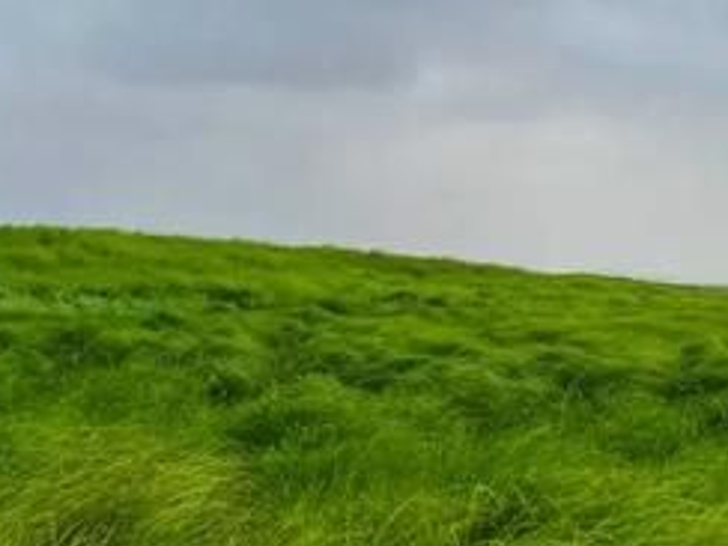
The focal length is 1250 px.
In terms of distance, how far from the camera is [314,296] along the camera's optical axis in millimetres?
20022

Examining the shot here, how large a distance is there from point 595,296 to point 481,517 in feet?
73.2

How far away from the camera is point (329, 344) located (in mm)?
13678

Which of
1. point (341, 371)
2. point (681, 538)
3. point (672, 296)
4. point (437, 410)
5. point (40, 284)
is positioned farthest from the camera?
point (672, 296)

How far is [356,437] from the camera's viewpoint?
8619 millimetres

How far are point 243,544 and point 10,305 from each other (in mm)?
10654

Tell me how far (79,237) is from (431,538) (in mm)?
21207

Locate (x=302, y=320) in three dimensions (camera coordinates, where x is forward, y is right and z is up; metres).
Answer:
(16.45, -0.82, -0.63)

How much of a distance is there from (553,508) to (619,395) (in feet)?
20.4

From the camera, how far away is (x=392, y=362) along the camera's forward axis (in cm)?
1265

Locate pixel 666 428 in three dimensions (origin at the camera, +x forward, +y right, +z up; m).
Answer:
(10.32, 2.40, -1.23)

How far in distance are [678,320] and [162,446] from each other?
602 inches

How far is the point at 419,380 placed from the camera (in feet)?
38.1

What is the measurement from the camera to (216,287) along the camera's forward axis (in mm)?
19668

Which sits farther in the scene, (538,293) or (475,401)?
(538,293)

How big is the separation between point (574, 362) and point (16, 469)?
7.69 metres

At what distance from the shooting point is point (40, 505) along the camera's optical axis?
499 centimetres

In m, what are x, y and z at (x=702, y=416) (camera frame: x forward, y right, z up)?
(11.00, 2.86, -1.21)

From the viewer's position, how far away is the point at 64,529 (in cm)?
487

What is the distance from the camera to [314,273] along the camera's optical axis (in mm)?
24792

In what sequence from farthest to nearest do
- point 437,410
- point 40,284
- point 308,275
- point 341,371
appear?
point 308,275, point 40,284, point 341,371, point 437,410

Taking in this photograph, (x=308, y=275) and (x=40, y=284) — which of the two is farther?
(x=308, y=275)

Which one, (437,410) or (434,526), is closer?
(434,526)
